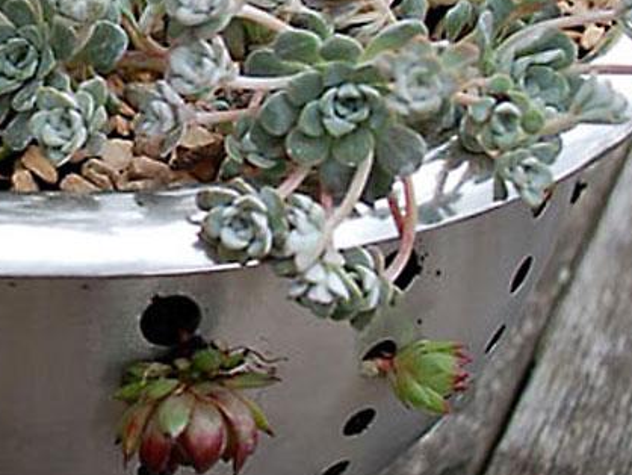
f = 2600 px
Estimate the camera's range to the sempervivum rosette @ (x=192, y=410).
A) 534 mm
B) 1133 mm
A)

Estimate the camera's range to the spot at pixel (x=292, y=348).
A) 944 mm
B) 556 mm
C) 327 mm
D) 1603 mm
B)

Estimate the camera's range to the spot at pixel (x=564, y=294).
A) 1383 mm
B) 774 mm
B)

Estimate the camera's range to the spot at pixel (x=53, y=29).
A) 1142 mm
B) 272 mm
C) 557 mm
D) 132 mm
C)

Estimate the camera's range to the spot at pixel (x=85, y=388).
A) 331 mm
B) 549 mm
B)

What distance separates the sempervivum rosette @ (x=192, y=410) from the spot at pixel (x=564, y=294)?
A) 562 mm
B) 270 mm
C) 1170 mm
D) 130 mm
B)

